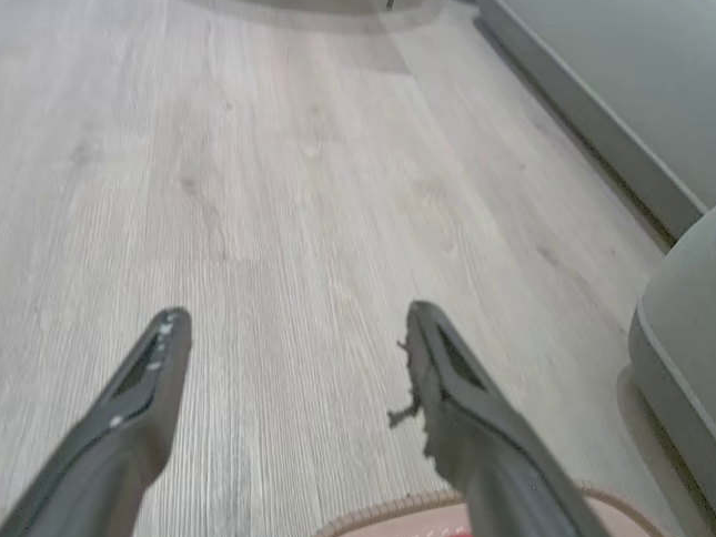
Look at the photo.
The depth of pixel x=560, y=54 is 45.6 inches.
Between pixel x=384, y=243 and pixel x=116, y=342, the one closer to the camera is pixel x=116, y=342.
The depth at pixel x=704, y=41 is 33.5 inches.
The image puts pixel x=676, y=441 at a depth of 23.3 inches.
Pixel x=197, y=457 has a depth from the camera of 20.4 inches.
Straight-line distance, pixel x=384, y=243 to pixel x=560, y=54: 26.6 inches.
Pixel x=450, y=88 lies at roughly 47.5 inches from the camera.
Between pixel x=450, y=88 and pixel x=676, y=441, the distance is 33.8 inches.
